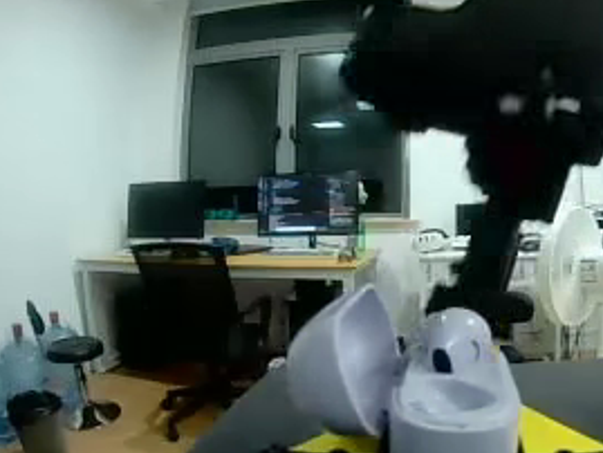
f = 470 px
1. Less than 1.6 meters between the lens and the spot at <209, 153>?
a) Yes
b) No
b
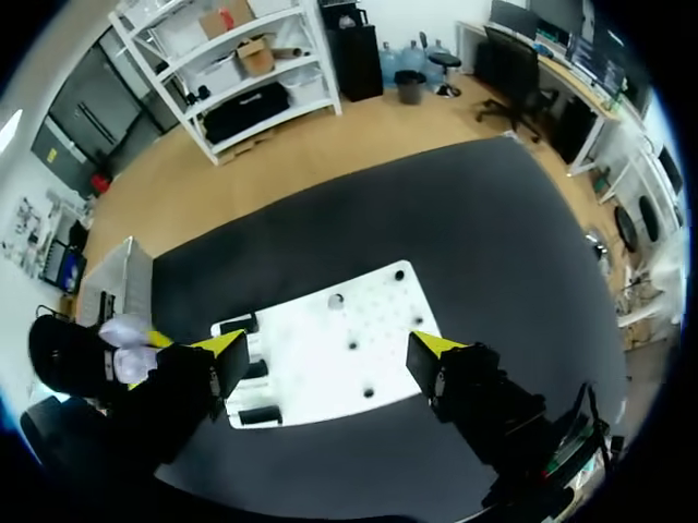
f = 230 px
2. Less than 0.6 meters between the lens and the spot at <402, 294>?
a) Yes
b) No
a
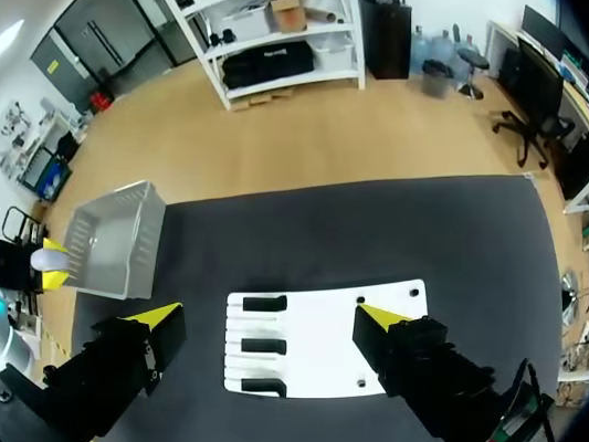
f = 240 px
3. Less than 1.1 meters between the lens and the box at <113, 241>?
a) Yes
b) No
a
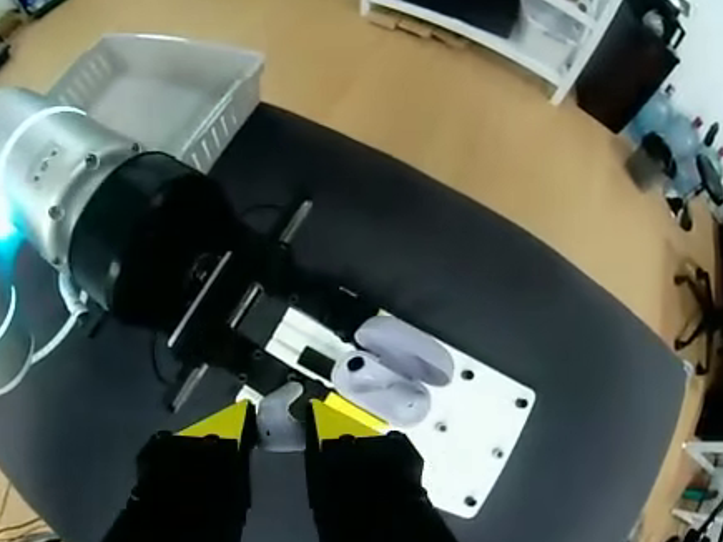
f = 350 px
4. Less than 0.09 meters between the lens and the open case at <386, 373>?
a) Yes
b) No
b
